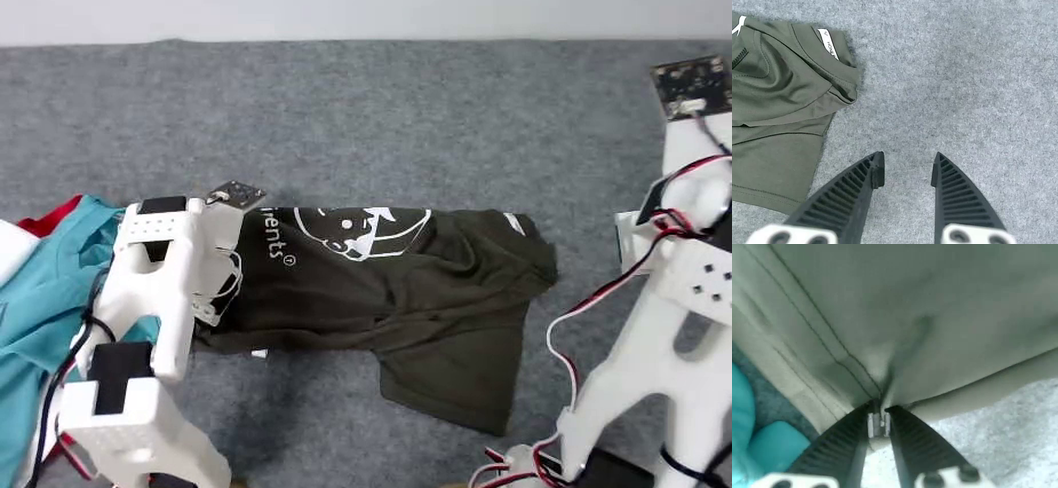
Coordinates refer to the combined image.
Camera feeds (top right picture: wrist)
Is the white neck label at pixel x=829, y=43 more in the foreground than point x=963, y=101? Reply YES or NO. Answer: YES
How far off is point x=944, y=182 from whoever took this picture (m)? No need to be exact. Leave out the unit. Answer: 0.11
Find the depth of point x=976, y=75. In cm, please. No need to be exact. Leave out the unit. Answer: 32
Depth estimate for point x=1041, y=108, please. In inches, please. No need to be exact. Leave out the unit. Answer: 13
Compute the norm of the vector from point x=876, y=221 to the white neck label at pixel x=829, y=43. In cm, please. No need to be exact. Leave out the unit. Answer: 23
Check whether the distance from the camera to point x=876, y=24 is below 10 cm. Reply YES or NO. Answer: NO
